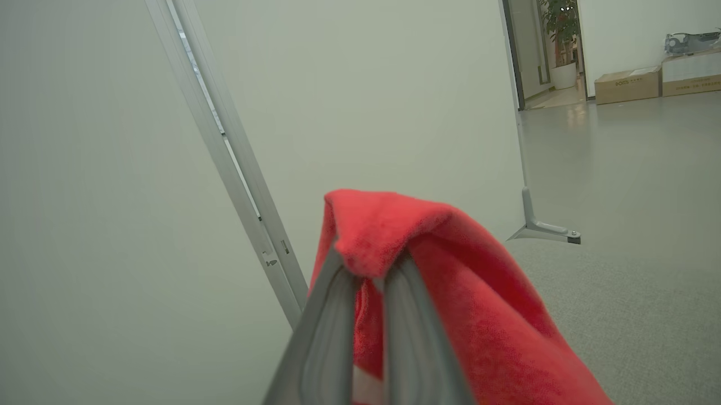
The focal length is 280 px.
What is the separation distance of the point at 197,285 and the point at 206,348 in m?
0.111

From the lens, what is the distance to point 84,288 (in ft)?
1.163

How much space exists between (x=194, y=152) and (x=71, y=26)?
0.205 meters

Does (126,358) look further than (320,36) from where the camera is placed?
No

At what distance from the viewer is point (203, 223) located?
435mm

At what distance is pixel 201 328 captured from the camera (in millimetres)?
442

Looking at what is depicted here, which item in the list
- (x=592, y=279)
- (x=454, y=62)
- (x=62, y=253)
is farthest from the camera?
(x=454, y=62)

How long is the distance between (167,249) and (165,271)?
34mm

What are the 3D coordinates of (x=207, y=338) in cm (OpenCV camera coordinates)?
(-25.5, 24.1, 44.7)

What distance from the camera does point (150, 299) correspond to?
15.77 inches

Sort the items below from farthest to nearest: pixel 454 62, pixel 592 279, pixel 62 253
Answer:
1. pixel 454 62
2. pixel 592 279
3. pixel 62 253

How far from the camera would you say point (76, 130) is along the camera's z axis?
0.334m

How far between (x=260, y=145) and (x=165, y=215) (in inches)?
7.16

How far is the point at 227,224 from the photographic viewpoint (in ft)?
1.497

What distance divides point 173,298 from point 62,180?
22.0 centimetres

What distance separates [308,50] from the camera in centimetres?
49.6

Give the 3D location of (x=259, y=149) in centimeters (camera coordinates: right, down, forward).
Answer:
(-17.6, -7.8, 47.8)

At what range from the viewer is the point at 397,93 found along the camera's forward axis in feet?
2.106

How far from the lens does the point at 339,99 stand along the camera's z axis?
0.553 m

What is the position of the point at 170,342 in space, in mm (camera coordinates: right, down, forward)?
(-297, 234, 418)

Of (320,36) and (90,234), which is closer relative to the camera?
(90,234)

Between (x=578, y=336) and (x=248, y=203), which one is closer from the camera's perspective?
(x=578, y=336)

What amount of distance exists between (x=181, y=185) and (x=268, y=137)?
15.8 cm
